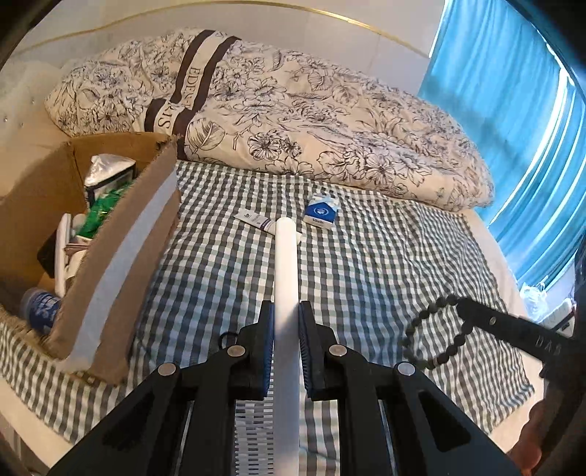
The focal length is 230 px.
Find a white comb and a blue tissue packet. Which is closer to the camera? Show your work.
White comb: pixel (286, 264), depth: about 12.3 cm
Blue tissue packet: pixel (321, 211), depth: about 38.9 cm
Compare the depths: 12.3 < 38.9
Answer: white comb
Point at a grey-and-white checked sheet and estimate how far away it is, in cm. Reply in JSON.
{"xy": [384, 264], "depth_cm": 35.6}
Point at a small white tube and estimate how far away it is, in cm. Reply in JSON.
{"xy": [252, 220], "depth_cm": 36.3}
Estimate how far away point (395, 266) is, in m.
0.356
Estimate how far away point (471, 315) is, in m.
0.122
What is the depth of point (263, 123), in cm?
48.0
